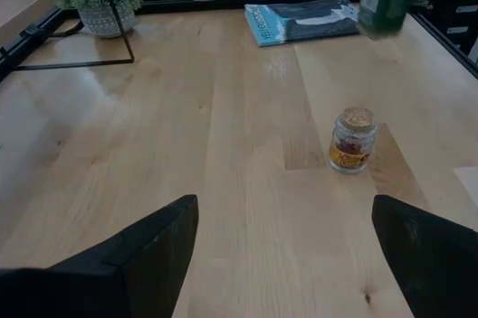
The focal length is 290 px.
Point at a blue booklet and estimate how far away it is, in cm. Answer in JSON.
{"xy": [282, 23], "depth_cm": 53.9}
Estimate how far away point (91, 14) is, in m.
0.504
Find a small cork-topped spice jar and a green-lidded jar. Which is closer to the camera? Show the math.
Small cork-topped spice jar: at (355, 125), depth ≈ 26.4 cm
Green-lidded jar: at (383, 5), depth ≈ 33.7 cm
Compare the depths: 26.4 < 33.7
Closer: small cork-topped spice jar
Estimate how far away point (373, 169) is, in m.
0.298
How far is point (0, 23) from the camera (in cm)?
23.8
